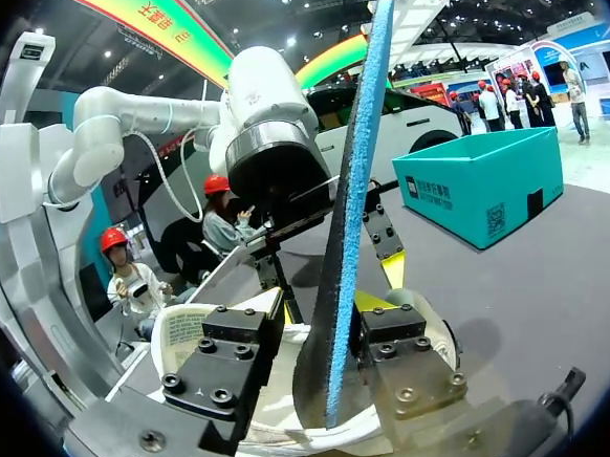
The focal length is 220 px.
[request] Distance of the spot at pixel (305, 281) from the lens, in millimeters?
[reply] 423 millimeters
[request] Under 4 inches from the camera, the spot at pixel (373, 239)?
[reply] No
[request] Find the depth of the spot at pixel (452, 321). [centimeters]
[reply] 18.9 centimeters
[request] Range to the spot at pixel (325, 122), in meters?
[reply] 2.504 meters
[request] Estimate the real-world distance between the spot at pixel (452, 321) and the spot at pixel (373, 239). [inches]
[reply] 5.7 inches
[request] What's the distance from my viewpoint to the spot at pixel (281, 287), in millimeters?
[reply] 195 millimeters
